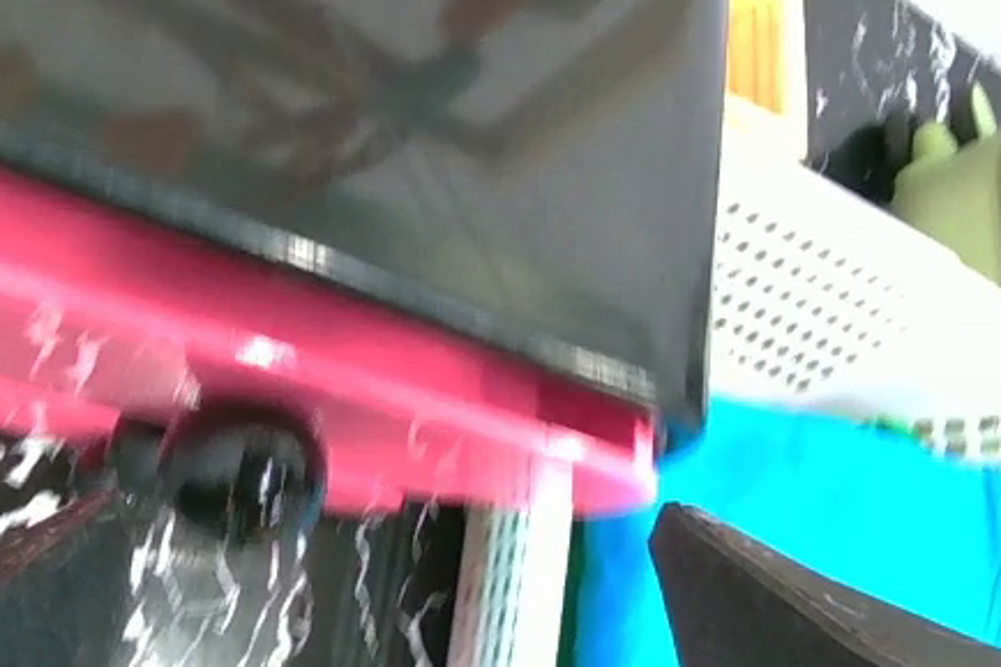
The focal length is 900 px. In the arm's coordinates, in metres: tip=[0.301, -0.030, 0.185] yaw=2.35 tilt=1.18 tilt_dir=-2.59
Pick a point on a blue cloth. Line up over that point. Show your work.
Blue cloth: at (916, 529)
Going straight down, the gripper lands at: (155, 576)
Offset right in the picture ≈ 0.262 m
Offset up in the picture ≈ 0.021 m
Picture right, in the arm's axes = (cos(yaw), sin(yaw)) = (cos(2.35), sin(2.35)) = (-0.703, 0.711)
Picture up, in the arm's axes = (-sin(yaw), cos(yaw)) = (-0.711, -0.703)
Move = offset right × picture right + offset up × picture up = 0.262 × (-0.703, 0.711) + 0.021 × (-0.711, -0.703) = (-0.199, 0.172) m
Target = tip + move = (0.301, -0.030) + (-0.199, 0.172) = (0.102, 0.142) m
Distance to move = √((-0.199)² + 0.172²) = 0.263 m
Lined up before the move (within 0.02 m)? 0.263 ≥ 0.02, so no
